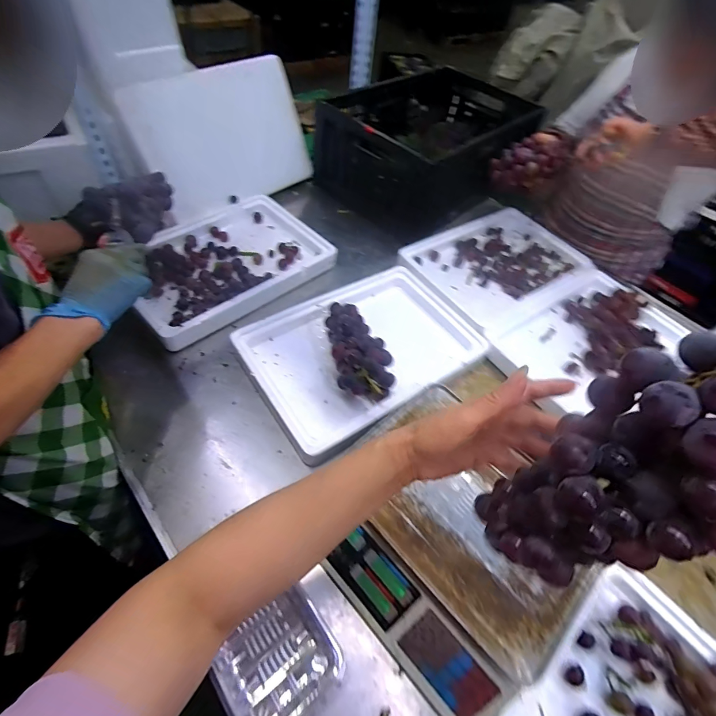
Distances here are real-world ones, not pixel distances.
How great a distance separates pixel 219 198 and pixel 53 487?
32.54 inches

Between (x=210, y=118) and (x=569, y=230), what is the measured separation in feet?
3.37

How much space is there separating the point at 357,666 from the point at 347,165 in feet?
3.63

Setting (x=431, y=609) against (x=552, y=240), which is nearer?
(x=431, y=609)

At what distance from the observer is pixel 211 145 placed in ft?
3.43

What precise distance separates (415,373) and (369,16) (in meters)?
1.01

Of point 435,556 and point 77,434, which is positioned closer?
point 435,556

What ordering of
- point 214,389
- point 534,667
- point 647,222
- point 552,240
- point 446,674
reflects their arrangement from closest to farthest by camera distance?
point 534,667, point 446,674, point 214,389, point 647,222, point 552,240

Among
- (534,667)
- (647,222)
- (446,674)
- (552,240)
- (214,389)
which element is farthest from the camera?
(552,240)

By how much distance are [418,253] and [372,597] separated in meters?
0.79

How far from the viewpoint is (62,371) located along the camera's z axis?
440mm

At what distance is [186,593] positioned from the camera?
0.29 metres

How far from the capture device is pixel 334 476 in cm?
31.2

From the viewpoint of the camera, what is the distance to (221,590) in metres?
0.29

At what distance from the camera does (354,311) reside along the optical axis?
2.632 ft

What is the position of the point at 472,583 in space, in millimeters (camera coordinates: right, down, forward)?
(142, 279, 484)

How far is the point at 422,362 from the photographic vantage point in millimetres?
797

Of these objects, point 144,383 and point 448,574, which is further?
point 144,383

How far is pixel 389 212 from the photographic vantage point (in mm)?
1094

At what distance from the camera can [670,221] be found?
3.283 feet

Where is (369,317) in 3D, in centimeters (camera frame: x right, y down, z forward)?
(2.5, -8.7, 84.1)

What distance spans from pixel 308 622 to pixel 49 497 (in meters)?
0.40

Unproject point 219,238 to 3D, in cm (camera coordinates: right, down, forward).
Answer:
(-35.7, -30.6, 100.4)
